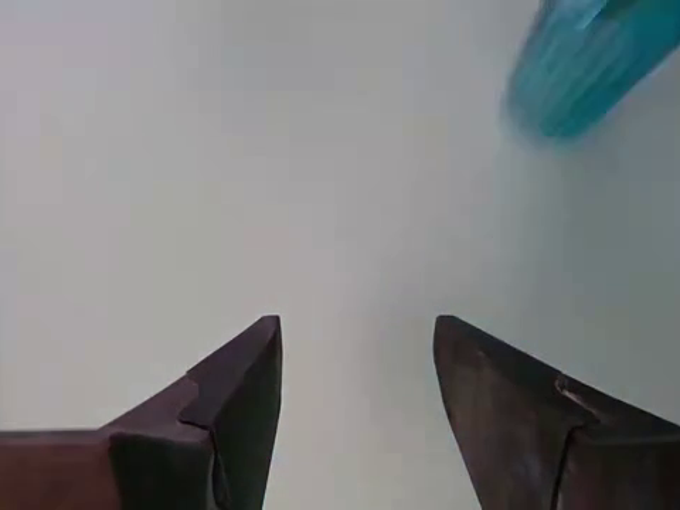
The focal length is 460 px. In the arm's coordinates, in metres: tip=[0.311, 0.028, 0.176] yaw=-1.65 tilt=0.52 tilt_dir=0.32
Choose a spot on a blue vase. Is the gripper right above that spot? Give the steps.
Blue vase: at (599, 41)
Going straight down, the gripper lands at: (397, 327)
Error right in the image ≈ 0.086 m
Error up in the image ≈ 0.112 m
Image right, in the arm's axes = (cos(yaw), sin(yaw)) = (cos(-1.65), sin(-1.65)) = (-0.079, -0.997)
Image up, in the arm's axes = (-sin(yaw), cos(yaw)) = (0.997, -0.079)
Move = error right × image right + error up × image up = 0.086 × (-0.079, -0.997) + 0.112 × (0.997, -0.079) = (0.105, -0.095) m
Goal = tip + move = (0.311, 0.028) + (0.105, -0.095) = (0.416, -0.067) m
Distance to move = √(0.105² + (-0.095)²) = 0.142 m
Lined up (within 0.02 m)? 0.142 ≥ 0.02, so no
